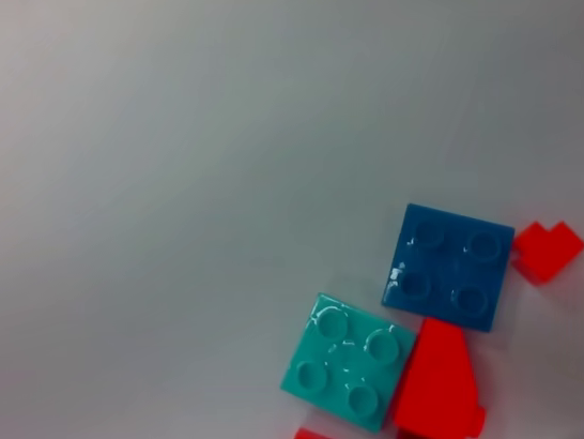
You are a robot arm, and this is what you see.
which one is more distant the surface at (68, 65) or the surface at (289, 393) the surface at (68, 65)
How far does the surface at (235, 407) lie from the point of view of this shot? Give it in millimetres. 200mm
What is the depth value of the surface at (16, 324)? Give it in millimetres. 214mm
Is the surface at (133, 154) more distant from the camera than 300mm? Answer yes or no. no
